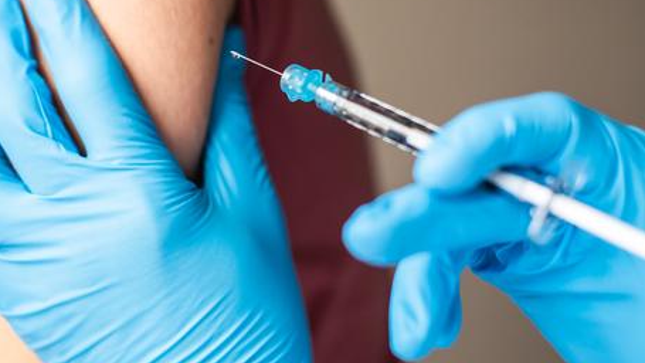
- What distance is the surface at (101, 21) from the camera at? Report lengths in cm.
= 36.8
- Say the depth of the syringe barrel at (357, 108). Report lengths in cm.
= 33.8
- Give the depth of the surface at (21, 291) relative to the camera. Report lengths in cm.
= 37.0
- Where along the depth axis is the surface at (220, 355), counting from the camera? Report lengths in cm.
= 37.0
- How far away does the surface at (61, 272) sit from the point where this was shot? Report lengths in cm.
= 36.5
